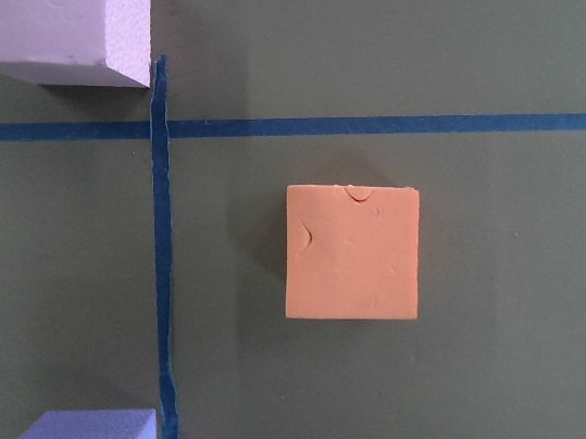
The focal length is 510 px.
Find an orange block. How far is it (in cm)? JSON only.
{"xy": [351, 233], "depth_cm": 22.9}
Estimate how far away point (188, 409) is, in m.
0.282
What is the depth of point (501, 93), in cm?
29.4
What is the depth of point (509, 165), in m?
0.295
